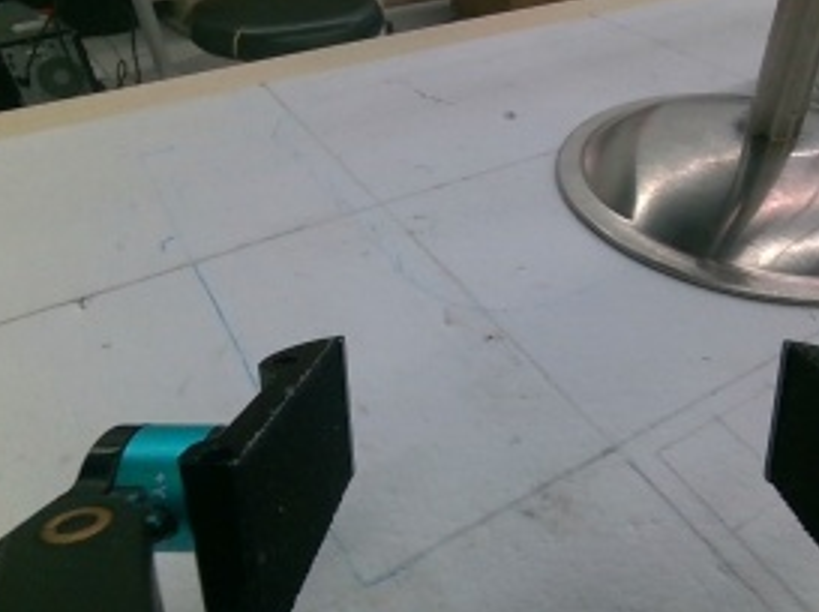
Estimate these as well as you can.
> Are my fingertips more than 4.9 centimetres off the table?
No.
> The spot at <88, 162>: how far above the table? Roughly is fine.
Relative to the table, the height of the spot at <88, 162> is 0 centimetres.
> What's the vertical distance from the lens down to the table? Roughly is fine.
The lens's height over the table is 12 centimetres.
